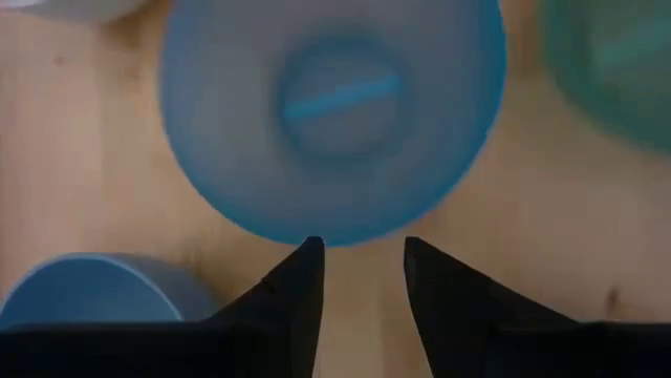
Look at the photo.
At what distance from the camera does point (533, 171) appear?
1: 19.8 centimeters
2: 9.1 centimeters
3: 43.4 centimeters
1

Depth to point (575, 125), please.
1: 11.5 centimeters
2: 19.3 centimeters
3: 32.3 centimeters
2

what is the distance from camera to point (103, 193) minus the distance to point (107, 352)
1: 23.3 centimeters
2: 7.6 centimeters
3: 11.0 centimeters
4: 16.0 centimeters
1

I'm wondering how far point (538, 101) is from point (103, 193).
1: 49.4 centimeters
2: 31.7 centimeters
2

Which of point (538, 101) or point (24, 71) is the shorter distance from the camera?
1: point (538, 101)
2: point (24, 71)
1

